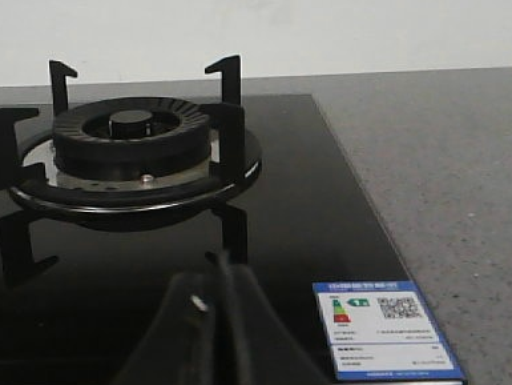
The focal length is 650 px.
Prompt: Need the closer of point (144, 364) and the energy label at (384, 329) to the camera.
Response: point (144, 364)

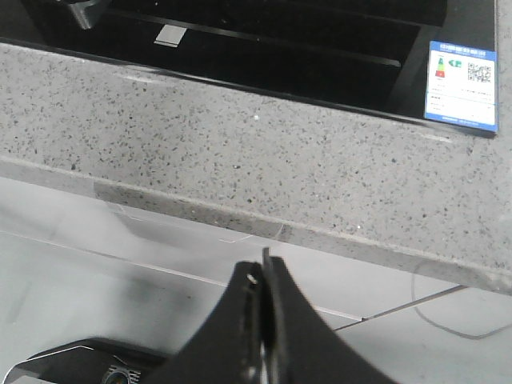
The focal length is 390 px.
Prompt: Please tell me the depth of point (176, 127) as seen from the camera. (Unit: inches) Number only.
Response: 10.2

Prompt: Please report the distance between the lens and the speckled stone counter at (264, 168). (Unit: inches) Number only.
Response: 9.7

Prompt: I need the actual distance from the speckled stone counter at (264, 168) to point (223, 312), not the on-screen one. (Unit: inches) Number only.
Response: 6.5

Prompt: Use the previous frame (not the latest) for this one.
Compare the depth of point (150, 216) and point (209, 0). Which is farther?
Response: point (209, 0)

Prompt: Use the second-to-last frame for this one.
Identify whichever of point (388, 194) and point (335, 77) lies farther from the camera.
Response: point (335, 77)

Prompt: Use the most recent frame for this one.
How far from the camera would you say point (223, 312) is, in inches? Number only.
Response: 3.3

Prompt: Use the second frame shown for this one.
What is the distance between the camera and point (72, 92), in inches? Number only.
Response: 10.6

